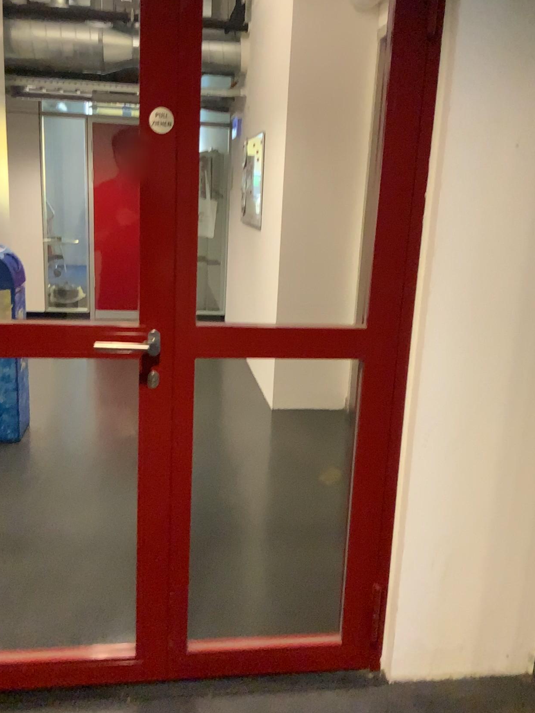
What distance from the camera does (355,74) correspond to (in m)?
4.31

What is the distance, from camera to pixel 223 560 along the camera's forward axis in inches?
110

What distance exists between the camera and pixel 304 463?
3827mm

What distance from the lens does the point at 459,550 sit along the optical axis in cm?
208

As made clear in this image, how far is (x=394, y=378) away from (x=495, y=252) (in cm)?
44

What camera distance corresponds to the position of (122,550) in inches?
112

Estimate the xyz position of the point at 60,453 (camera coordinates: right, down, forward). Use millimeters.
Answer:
(-1140, 536, 3802)

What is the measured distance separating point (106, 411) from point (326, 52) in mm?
2667

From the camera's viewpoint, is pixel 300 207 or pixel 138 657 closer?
pixel 138 657

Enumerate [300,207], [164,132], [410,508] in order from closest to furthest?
1. [164,132]
2. [410,508]
3. [300,207]

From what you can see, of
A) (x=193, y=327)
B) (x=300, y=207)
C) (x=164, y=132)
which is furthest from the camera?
(x=300, y=207)

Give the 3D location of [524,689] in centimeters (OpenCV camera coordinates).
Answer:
(79, 103, 214)

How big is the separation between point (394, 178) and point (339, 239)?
2747 mm

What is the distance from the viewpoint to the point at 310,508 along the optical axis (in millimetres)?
3290

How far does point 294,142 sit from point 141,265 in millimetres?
2910

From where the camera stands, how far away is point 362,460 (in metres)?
2.01

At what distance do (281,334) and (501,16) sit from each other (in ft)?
3.22

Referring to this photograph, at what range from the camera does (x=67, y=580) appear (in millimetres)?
2591

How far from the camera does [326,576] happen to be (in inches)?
106

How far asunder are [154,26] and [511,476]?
1.56 meters

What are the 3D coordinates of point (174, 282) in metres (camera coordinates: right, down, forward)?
(-0.24, -0.19, 1.80)

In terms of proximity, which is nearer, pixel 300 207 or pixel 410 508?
pixel 410 508

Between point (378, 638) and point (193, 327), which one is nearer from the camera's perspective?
point (193, 327)
